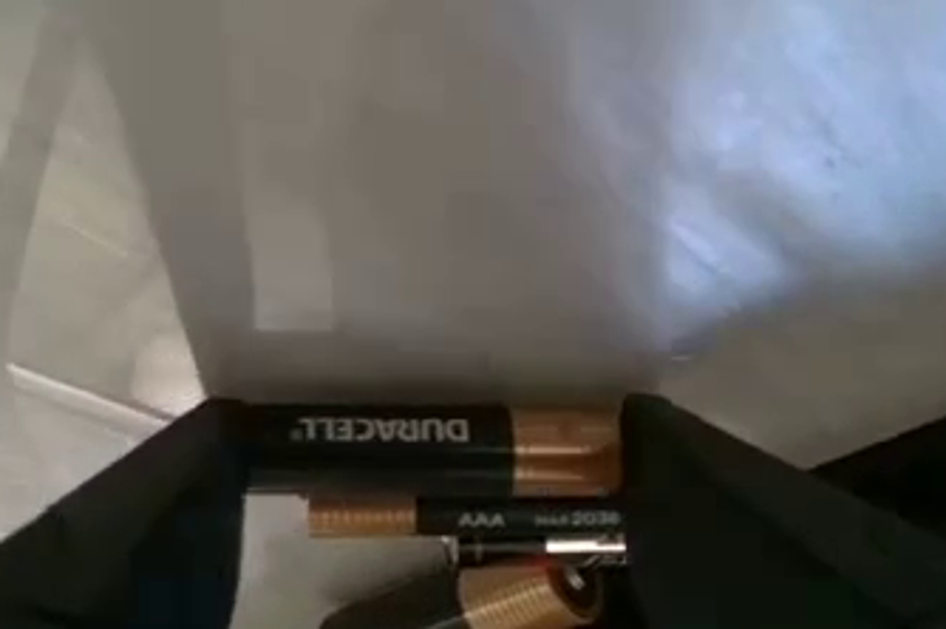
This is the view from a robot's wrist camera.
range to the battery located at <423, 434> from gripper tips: 0.4 centimeters
